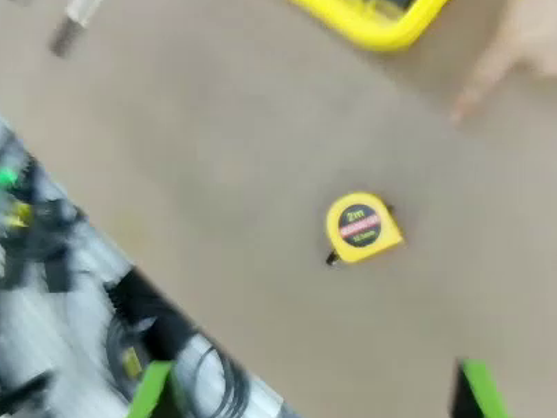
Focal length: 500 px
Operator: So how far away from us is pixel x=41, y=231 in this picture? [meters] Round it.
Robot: 0.74 meters
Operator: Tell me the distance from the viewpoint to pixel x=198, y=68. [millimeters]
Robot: 500 millimeters
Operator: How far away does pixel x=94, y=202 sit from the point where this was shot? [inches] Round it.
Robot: 22 inches
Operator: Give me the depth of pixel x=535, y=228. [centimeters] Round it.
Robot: 41 centimeters
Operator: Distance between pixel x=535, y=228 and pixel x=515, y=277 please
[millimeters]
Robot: 48 millimeters
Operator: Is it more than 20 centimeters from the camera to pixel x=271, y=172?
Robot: Yes
